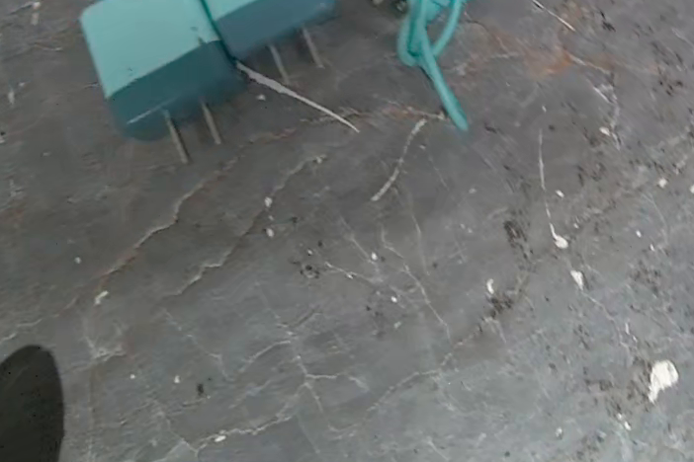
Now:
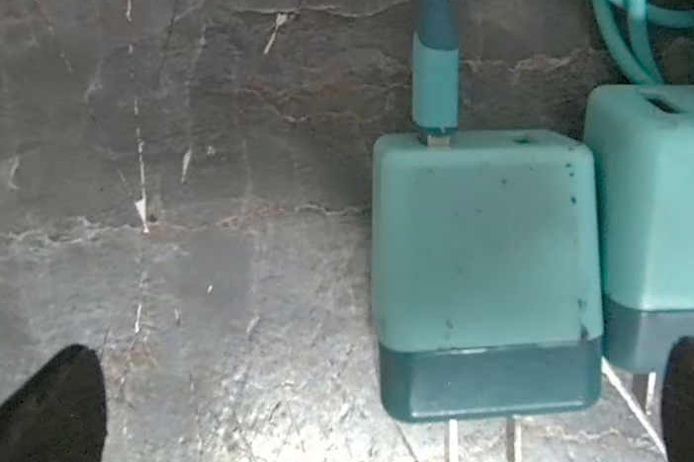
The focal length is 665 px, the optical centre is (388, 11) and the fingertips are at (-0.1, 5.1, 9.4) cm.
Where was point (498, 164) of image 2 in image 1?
out of view
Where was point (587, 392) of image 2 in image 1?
[233, 77]
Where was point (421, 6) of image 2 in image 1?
out of view
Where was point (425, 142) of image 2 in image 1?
[98, 1]
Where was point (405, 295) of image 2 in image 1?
[107, 69]
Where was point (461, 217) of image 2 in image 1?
[121, 21]
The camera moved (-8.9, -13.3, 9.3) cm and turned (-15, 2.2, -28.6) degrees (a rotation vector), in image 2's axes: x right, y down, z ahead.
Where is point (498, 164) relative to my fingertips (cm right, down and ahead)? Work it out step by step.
Same point in image 1: out of view, so can't triangulate
Depth by eye ≈ 12.1 cm
Right of the camera ≈ 2.0 cm
Down from the camera ≈ 2.6 cm
Offset = (right, down, depth) − fingertips = (2.0, 2.6, 12.1) − (-0.1, 5.1, 9.4) = (2.1, -2.5, 2.7) cm
Would the fingertips close on that exact spot? no
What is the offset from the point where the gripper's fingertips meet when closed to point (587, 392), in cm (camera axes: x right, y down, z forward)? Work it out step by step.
Same point in image 1: (233, 77)
Lens distortion: small
With the camera's turn undone = (233, 77) rotated by (15, -2.2, 28.6) degrees = (233, -184)
Disparity in y = -184 − 392 = -576 px
Pixels from centre = -184 − 11 = -195 px
Depth = (focal length × move down − pixels from centre × move ahead) ÷ disparity = (665 × (-13.3) − (-195) × 9.3) ÷ (-576) = (-8844.5 − (-1813.5)) ÷ (-576) = -7031 ÷ (-576) = 12.2 cm
Right of the camera ≈ 3.7 cm
Down from the camera ≈ 6.6 cm
Offset = (right, down, depth) − fingertips = (3.7, 6.6, 12.2) − (-0.1, 5.1, 9.4) = (3.8, 1.5, 2.8) cm
Would the fingertips close on that exact spot? no
